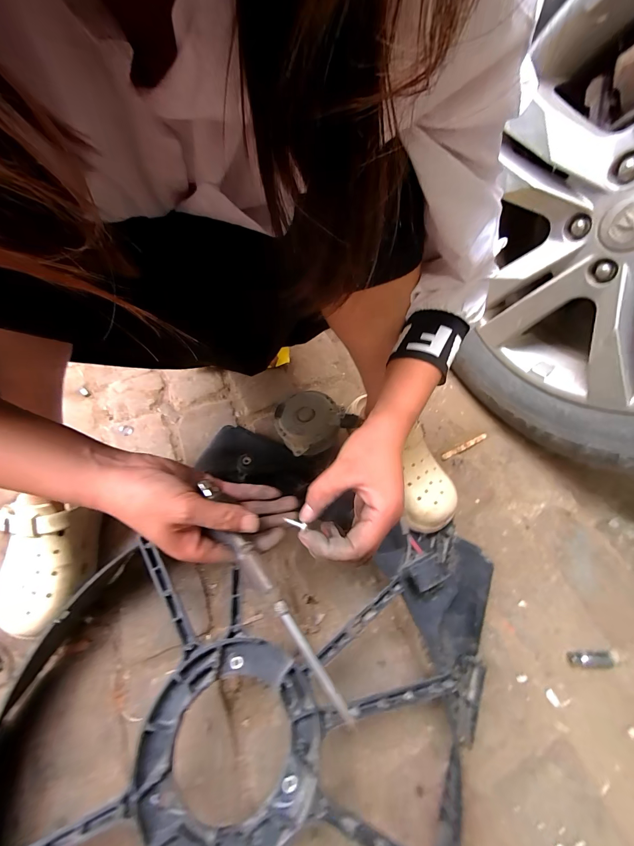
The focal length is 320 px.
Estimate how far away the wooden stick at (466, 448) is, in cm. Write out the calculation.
Edges: (441, 459), (487, 436)
Actual span ≈ 9.8 cm
Apparent span = sqrt((487 - 441)^2 + (459 - 436)^2) = 51 px
Distance = focal length * actual span / apparent span = 320 * 9.8 / 51 = 61.5 cm
